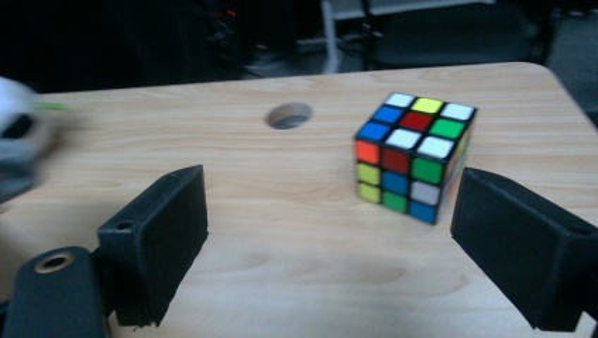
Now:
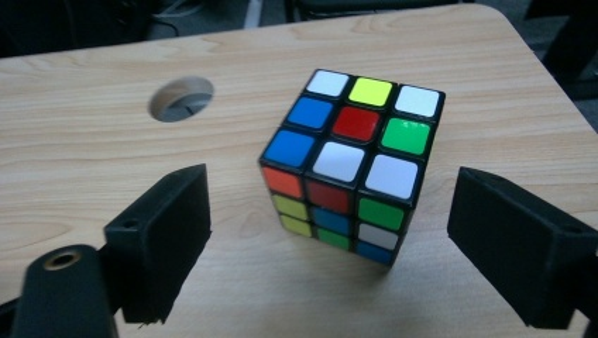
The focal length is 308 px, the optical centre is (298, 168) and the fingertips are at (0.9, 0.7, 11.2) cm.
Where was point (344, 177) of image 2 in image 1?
[405, 146]
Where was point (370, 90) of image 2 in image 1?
[427, 104]
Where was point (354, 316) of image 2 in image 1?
[402, 252]
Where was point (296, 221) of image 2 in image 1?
[370, 188]
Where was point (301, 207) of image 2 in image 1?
[375, 173]
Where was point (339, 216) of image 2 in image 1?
[400, 176]
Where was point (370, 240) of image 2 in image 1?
[420, 198]
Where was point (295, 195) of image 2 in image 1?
[374, 161]
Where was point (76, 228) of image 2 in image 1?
[218, 186]
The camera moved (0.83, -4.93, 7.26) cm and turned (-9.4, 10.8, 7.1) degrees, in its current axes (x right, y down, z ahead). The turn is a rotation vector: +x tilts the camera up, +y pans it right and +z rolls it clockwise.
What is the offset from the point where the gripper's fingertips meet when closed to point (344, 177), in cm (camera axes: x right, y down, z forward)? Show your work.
Match in image 1: (405, 146)
Lens distortion: small
Corrected for the turn = (405, 146) rotated by (9.4, -10.8, -7.1) degrees = (339, 87)
Disparity in y = 87 − 177 = -90 px
Pixels from centre = 87 − 168 = -81 px
Depth = (focal length × move down − pixels from centre × move ahead) ÷ disparity = (308 × (-4.93) − (-81) × 7.26) ÷ (-90) = (-1518.44 − (-588.06)) ÷ (-90) = -930.38 ÷ (-90) = 10.3 cm
Right of the camera = (x − centre x) × depth ÷ focal length = (344 − 298) × 10.3 ÷ 308 = 1.5 cm
Down from the camera = (y − centre y) × depth ÷ focal length = (177 − 168) × 10.3 ÷ 308 = 0.3 cm
Offset = (right, down, depth) − fingertips = (1.5, 0.3, 10.3) − (0.9, 0.7, 11.2) = (0.6, -0.4, -0.9) cm
Between the fingers? yes
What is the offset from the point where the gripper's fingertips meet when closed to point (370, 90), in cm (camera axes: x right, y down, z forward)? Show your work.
Match in image 1: (427, 104)
Lens distortion: small
Corrected for the turn = (427, 104) rotated by (9.4, -10.8, -7.1) degrees = (356, 42)
Disparity in y = 42 − 90 = -48 px
Pixels from centre = 42 − 168 = -126 px
Depth = (focal length × move down − pixels from centre × move ahead) ÷ disparity = (308 × (-4.93) − (-126) × 7.26) ÷ (-48) = (-1518.44 − (-914.76)) ÷ (-48) = -603.68 ÷ (-48) = 12.6 cm
Right of the camera = (x − centre x) × depth ÷ focal length = (370 − 298) × 12.6 ÷ 308 = 2.9 cm
Down from the camera = (y − centre y) × depth ÷ focal length = (90 − 168) × 12.6 ÷ 308 = -3.2 cm
Offset = (right, down, depth) − fingertips = (2.9, -3.2, 12.6) − (0.9, 0.7, 11.2) = (2.0, -3.9, 1.4) cm
Between the fingers? no
